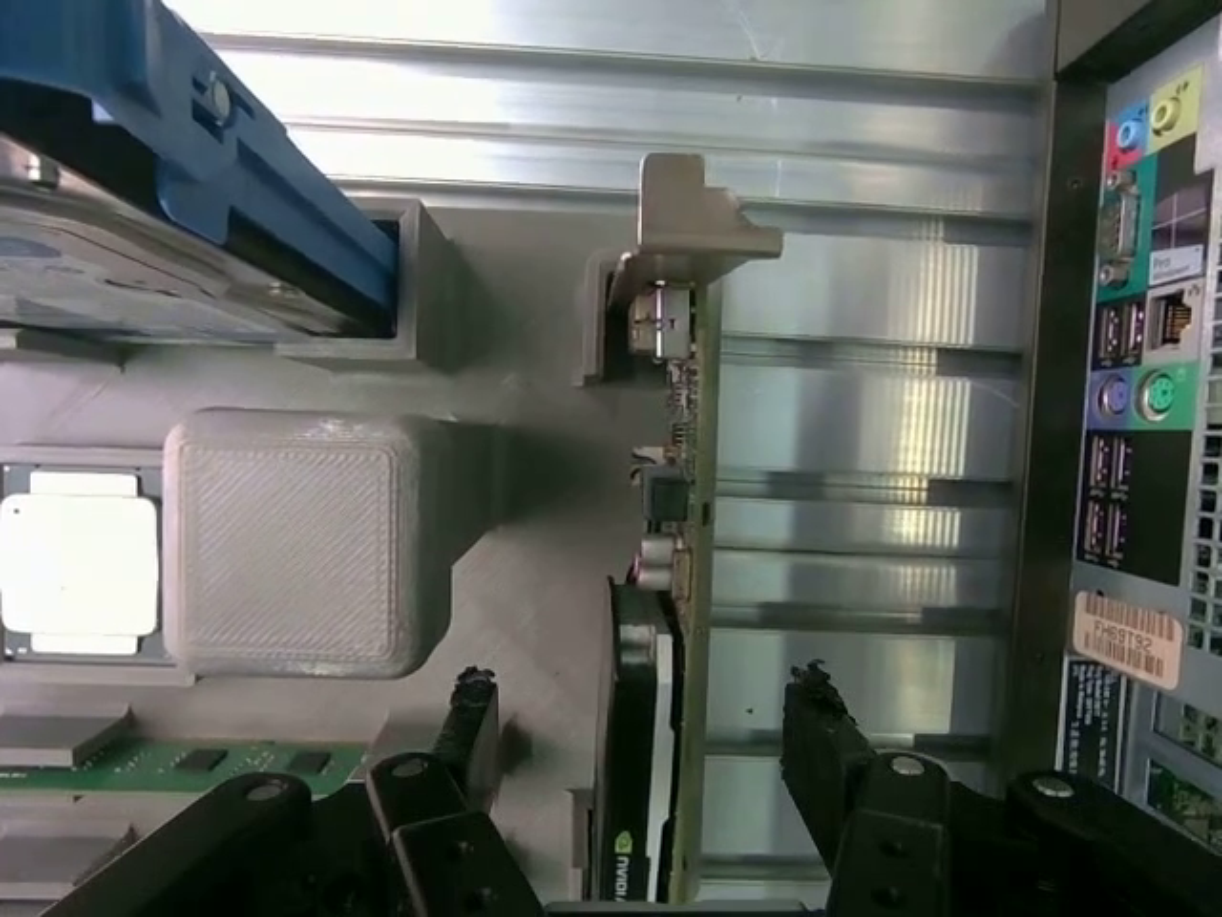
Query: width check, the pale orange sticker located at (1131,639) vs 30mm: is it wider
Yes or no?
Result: no
